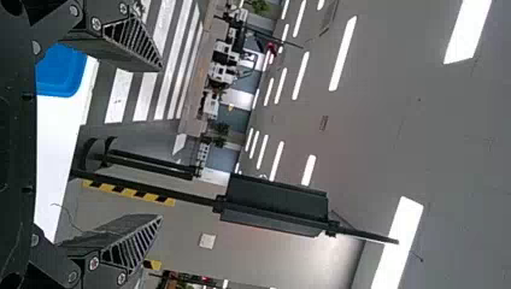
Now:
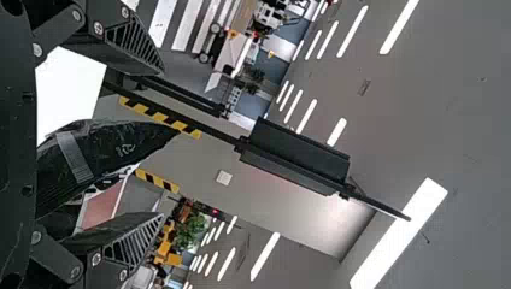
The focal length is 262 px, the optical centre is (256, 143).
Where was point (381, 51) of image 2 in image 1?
[330, 88]
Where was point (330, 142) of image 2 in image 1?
[305, 181]
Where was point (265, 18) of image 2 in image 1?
[220, 76]
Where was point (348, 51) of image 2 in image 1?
[302, 92]
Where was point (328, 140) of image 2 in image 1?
[302, 179]
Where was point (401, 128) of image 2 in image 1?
[366, 154]
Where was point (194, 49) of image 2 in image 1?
[156, 117]
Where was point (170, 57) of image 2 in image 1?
[132, 128]
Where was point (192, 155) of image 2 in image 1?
[169, 225]
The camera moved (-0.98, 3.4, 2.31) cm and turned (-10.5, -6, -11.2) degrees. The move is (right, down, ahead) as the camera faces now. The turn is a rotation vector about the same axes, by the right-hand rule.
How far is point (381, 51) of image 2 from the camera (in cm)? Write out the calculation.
In image 1: (330, 88)
Lens distortion: small
Without the rotation = (330, 88) rotated by (10.5, 6, 11.2) degrees = (381, 52)
Shift in y = 52 - 51 = 1 px, too small to triangulate
Depth ≈ 393.1 cm
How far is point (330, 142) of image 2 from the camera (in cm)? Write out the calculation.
In image 1: (305, 181)
Lens distortion: small
Without the rotation = (305, 181) rotated by (10.5, 6, 11.2) degrees = (329, 145)
Shift in y = 145 - 142 = 3 px, too small to triangulate
Depth ≈ 430.5 cm
